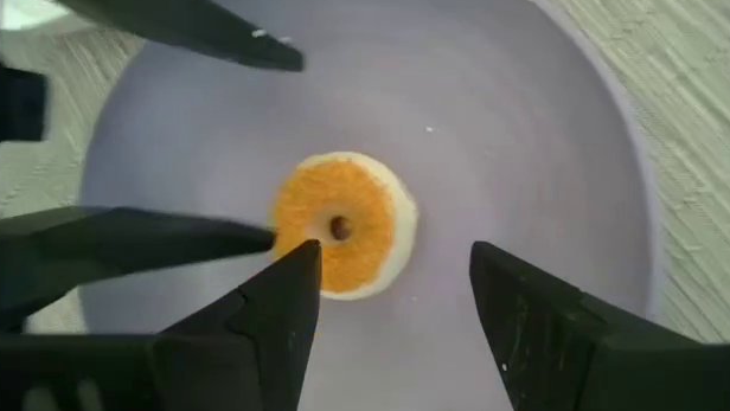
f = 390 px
Q1. If I'm looking through this camera, how far away is the spot at column 717, row 74? Tell me briefly.
A1. I'd estimate 11.9 centimetres.

Q2. If I'm looking through this camera, how far away is the plate located at column 539, row 169? Tell me briefly.
A2. I'd estimate 12.2 centimetres.

Q3. If I'm looking through this camera, how far away is the mini donut located at column 341, row 224? Tell me briefly.
A3. I'd estimate 12.6 centimetres.

Q4. If I'm looking through this camera, how far away is the spot at column 552, row 255? Tell me briefly.
A4. I'd estimate 12.1 centimetres.

Q5. If I'm looking through this camera, how far away is the spot at column 103, row 34? Tell me briefly.
A5. I'd estimate 18.5 centimetres.

